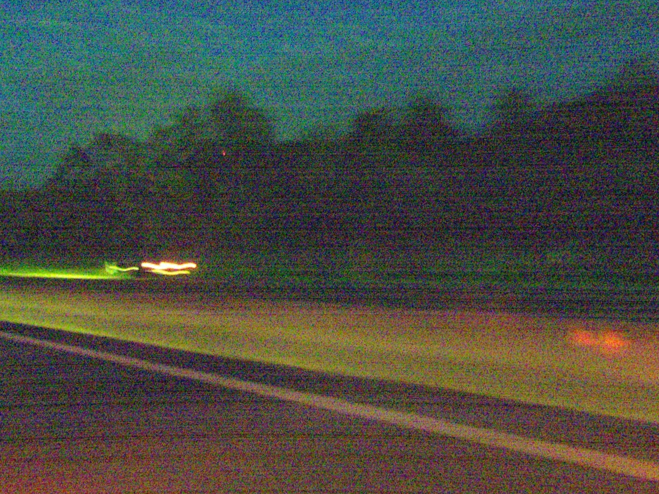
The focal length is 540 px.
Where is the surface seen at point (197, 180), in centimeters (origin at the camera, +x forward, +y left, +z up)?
(5383, 1349, 660)

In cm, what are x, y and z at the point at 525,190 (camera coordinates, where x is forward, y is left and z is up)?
(3401, -1171, 333)

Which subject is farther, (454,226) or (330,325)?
(454,226)

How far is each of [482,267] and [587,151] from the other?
469 inches

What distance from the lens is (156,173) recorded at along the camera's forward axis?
54682 mm

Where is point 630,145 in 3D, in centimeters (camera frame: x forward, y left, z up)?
(3189, -1661, 548)

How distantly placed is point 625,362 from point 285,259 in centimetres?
3646

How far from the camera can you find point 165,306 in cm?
899

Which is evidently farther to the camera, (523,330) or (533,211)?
(533,211)

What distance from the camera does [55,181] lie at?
240ft

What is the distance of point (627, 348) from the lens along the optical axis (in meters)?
5.11

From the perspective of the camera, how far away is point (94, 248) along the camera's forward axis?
52.6 meters

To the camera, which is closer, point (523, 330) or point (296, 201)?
point (523, 330)

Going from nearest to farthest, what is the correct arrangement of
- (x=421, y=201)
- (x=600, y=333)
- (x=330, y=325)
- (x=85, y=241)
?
(x=600, y=333)
(x=330, y=325)
(x=421, y=201)
(x=85, y=241)

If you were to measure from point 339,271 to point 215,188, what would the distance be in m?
21.9

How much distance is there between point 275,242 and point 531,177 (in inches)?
698

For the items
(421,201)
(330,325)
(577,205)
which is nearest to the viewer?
(330,325)

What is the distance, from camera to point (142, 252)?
47.3 m

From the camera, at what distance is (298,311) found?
727 cm

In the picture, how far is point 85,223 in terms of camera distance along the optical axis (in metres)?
55.0

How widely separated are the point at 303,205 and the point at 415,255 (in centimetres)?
1310

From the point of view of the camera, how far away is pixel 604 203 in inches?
1042

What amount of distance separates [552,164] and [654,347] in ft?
108
